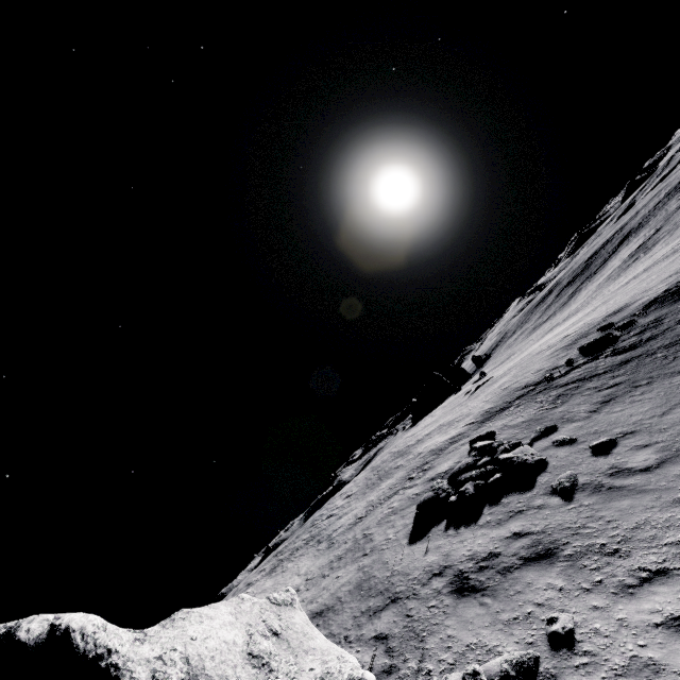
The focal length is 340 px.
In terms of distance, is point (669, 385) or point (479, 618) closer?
point (479, 618)

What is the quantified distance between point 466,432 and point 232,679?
18.2 m

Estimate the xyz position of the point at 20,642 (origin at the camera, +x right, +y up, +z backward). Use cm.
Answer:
(-451, -427, -480)

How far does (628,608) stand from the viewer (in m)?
5.36

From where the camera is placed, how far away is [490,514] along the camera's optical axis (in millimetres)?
10391

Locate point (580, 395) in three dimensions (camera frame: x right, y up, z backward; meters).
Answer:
(10.77, -2.50, -15.21)

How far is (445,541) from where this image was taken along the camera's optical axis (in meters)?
10.4

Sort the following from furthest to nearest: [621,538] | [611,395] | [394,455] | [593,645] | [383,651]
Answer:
1. [394,455]
2. [611,395]
3. [383,651]
4. [621,538]
5. [593,645]

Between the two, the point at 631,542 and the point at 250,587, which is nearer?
the point at 631,542

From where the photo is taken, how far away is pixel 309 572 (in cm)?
1680

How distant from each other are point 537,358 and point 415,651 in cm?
2492

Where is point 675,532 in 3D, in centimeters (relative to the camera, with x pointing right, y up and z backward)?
(612, -352, -621)

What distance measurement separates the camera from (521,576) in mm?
7328

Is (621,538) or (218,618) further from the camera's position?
(621,538)

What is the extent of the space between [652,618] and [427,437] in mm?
24091

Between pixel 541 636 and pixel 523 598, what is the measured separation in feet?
3.42

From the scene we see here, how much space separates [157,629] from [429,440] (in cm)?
2323

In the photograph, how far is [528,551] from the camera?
793cm

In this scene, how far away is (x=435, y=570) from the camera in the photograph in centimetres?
930

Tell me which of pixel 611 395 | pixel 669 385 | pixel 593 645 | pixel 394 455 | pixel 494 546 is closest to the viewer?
pixel 593 645

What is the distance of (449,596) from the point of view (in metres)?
7.96

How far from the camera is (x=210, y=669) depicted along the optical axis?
5398mm

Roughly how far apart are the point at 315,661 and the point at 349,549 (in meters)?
9.82
